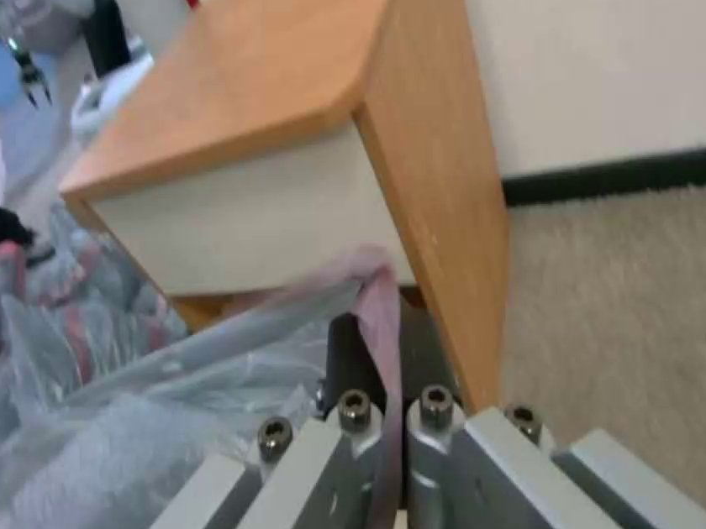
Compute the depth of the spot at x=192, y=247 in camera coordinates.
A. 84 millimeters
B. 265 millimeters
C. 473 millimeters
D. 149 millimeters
C. 473 millimeters
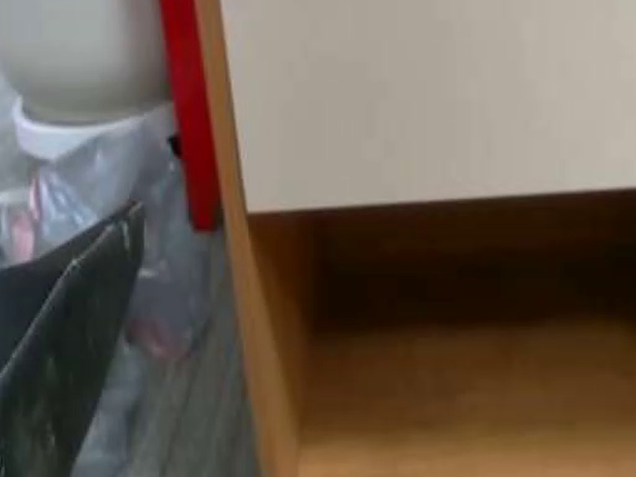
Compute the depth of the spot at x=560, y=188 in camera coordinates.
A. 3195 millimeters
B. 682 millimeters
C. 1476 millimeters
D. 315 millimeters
D. 315 millimeters
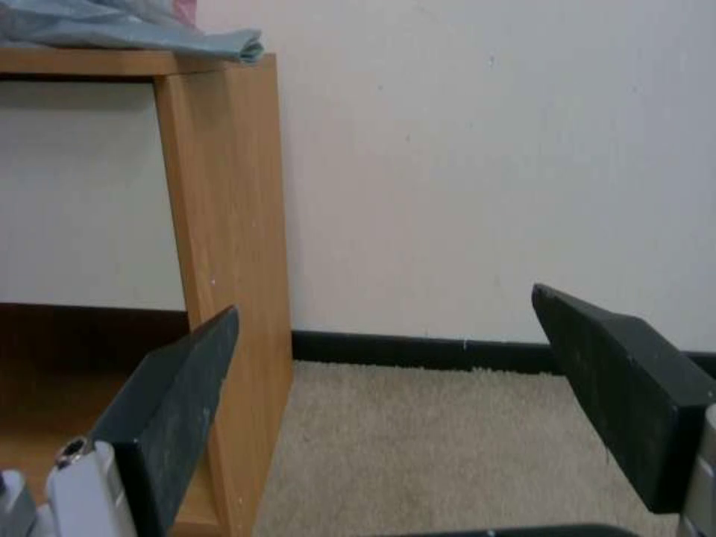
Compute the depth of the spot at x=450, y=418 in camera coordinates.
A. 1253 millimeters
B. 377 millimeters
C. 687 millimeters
C. 687 millimeters
